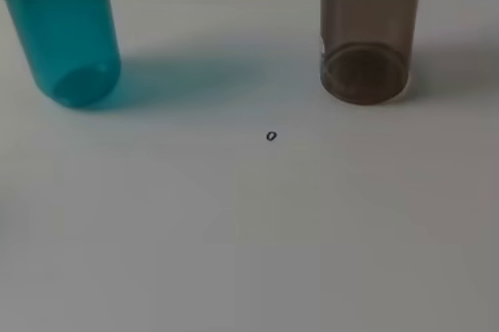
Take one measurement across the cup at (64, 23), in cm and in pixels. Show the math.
Physical size ≈ 6.1 cm
Opposite edges: (21, 39), (110, 7)
Size in the image = sqrt((110 - 21)^2 + (39 - 7)^2) = 95 px
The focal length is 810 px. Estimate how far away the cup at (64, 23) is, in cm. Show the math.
Depth = focal length * physical size / size in the image = 810 * 6.1 / 95 = 52.0 cm
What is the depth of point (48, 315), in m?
0.448
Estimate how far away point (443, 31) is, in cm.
59.9
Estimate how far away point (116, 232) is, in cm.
49.0
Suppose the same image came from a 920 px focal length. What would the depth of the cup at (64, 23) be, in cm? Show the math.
Depth = focal length * physical size / size in the image = 920 * 6.1 / 95 = 59.1 cm
